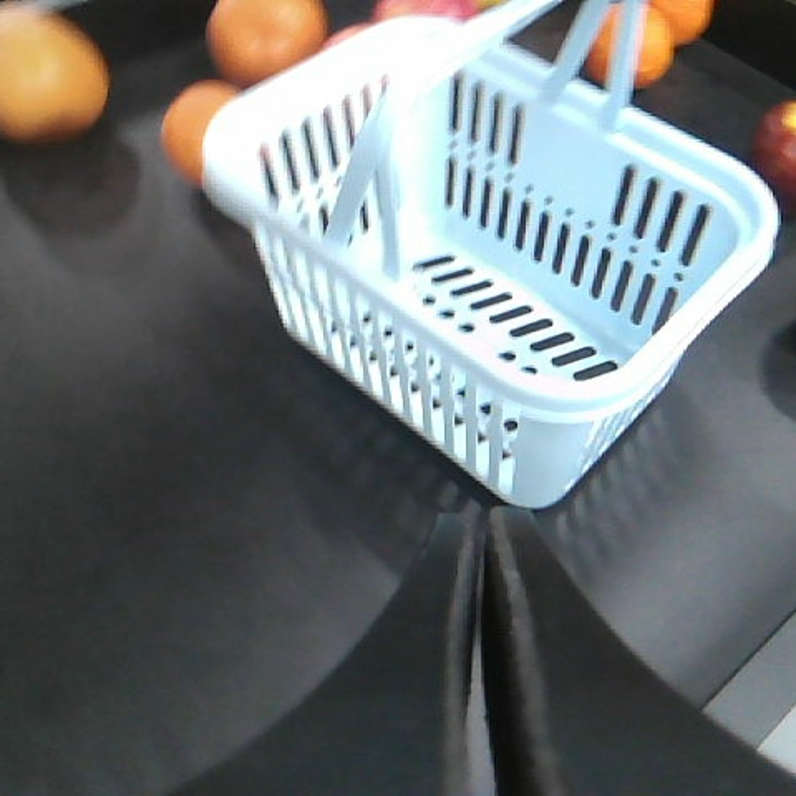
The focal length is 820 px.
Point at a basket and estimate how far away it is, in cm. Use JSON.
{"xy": [493, 241], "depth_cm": 60.0}
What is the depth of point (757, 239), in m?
0.414
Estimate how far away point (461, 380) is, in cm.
46.6
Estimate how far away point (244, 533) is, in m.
0.480
